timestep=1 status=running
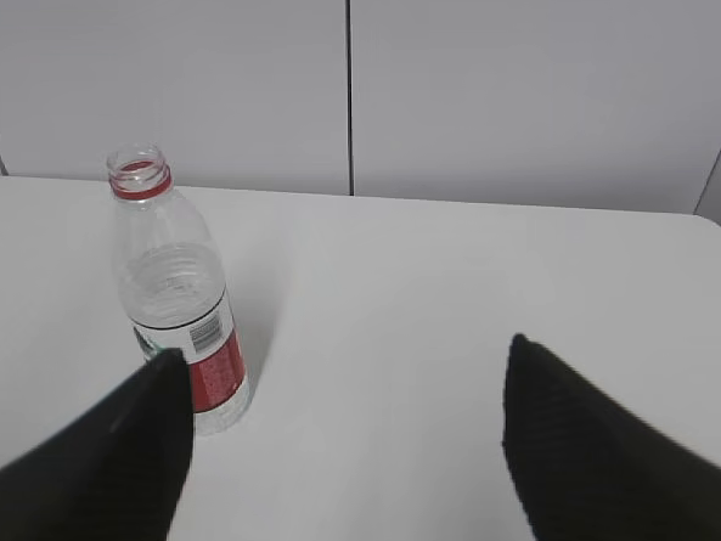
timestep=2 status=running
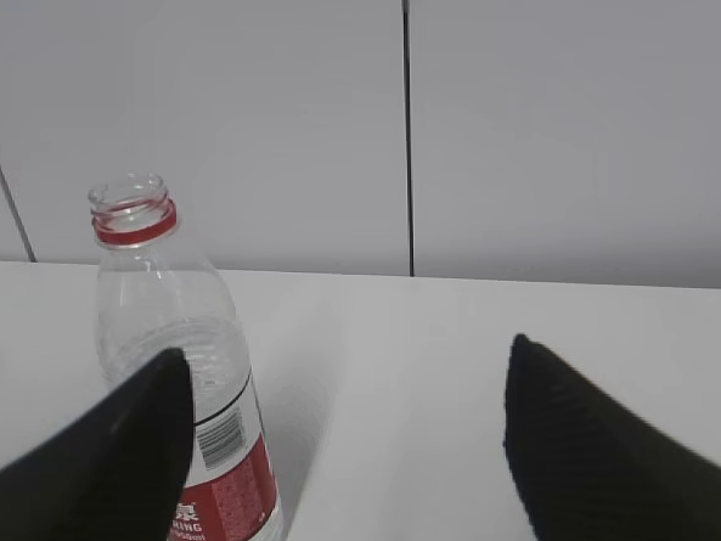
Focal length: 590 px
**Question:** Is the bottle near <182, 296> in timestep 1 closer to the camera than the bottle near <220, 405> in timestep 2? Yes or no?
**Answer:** No

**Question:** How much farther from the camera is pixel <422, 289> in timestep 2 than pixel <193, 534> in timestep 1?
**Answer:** 15.3 centimeters

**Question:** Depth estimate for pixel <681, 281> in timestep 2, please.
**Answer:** 55.2 centimeters

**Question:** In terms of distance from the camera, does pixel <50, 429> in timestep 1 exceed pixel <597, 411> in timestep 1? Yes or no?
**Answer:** Yes

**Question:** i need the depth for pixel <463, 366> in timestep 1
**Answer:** 48.9 centimeters

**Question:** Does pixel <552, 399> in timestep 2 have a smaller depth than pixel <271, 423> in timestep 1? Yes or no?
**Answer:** Yes

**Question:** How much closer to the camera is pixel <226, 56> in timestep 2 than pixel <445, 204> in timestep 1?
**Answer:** 14.8 centimeters

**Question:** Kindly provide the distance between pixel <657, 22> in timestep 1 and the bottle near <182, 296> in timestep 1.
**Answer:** 47.2 centimeters

